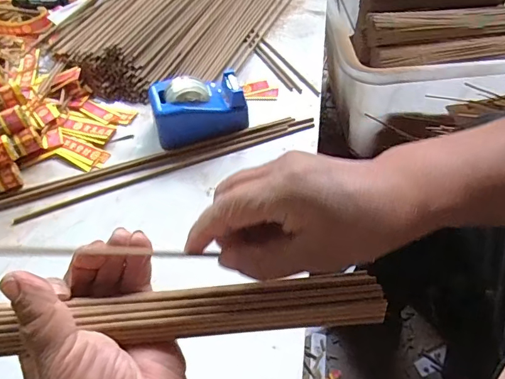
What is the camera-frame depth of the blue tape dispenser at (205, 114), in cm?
47.9
